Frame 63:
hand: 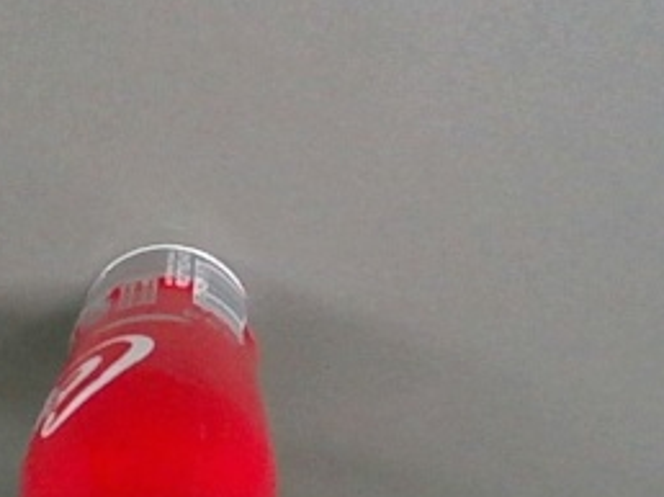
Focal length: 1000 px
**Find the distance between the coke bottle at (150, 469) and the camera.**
162 mm

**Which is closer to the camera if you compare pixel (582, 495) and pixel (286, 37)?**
pixel (286, 37)

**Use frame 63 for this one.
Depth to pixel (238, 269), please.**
295 mm

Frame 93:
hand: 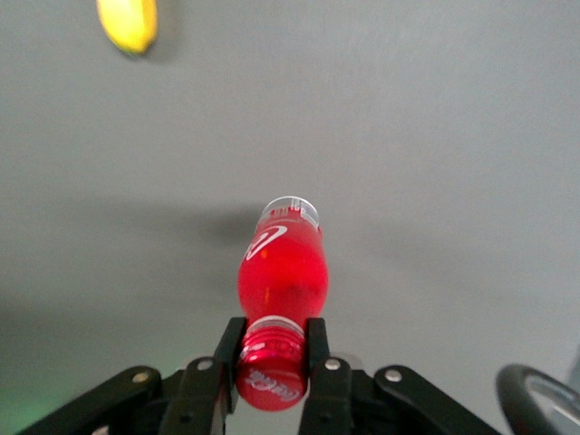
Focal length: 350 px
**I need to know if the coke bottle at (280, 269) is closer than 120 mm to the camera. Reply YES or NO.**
NO

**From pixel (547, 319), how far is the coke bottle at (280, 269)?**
498 mm

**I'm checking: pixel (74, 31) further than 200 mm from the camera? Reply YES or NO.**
YES

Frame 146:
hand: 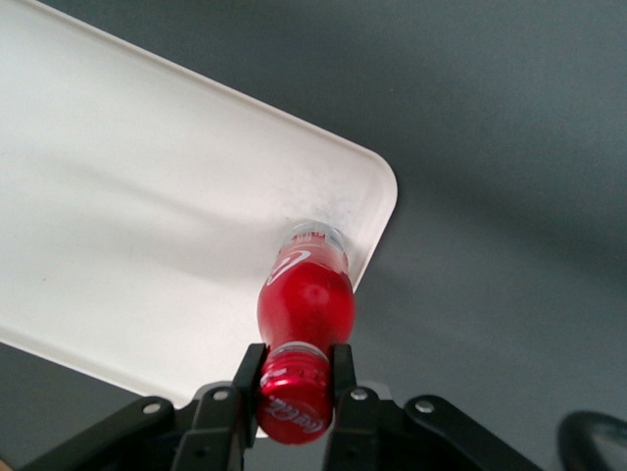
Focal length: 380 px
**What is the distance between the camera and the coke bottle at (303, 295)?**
158 mm

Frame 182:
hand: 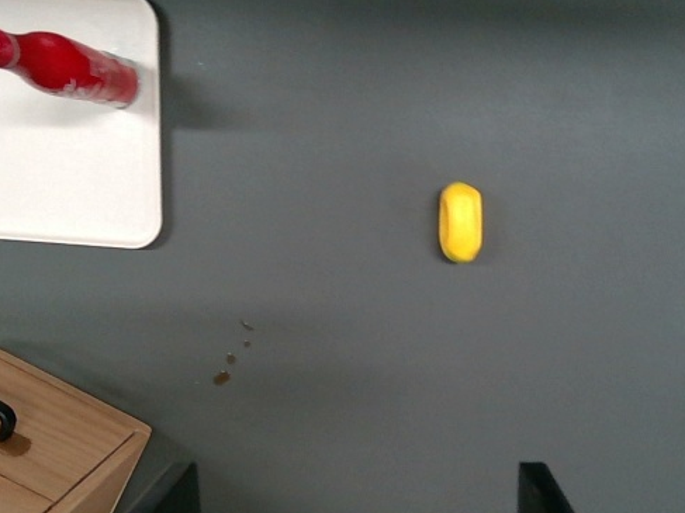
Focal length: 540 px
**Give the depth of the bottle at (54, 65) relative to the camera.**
479 mm

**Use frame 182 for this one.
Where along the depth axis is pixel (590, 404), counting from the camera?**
602 mm

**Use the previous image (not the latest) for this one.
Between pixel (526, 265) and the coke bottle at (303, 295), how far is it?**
249 mm

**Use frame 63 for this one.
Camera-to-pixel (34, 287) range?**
287 mm

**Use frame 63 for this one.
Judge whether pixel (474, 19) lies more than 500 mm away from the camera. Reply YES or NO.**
NO

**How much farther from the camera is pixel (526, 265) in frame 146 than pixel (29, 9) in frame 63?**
54 mm

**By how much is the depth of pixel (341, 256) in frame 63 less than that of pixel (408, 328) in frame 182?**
313 mm

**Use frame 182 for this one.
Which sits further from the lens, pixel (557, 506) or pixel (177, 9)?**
pixel (177, 9)

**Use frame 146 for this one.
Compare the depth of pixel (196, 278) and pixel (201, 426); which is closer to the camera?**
pixel (201, 426)

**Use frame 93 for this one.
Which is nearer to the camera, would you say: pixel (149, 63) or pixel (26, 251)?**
pixel (149, 63)

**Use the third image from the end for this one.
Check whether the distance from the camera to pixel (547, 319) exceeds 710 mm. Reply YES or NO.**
NO

